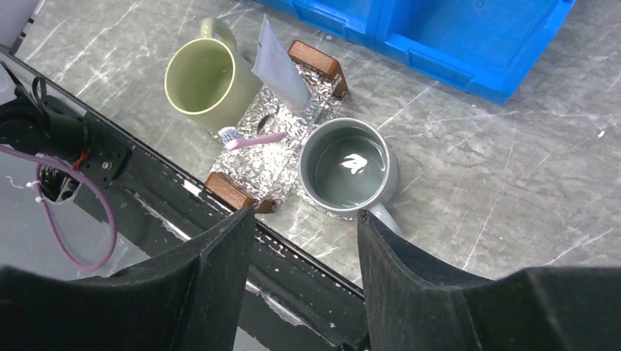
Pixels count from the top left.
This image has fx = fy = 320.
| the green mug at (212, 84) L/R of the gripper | left |
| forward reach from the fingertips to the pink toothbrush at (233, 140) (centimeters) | 8.3 |
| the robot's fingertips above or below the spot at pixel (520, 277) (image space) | above |
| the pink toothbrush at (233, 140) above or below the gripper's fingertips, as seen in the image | above |
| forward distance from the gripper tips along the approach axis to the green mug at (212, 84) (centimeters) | 29.3 |
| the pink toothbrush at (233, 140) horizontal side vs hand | left |
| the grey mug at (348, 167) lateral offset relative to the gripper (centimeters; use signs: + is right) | +4.4 |
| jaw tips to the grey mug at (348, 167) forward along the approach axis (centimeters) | 17.2 |
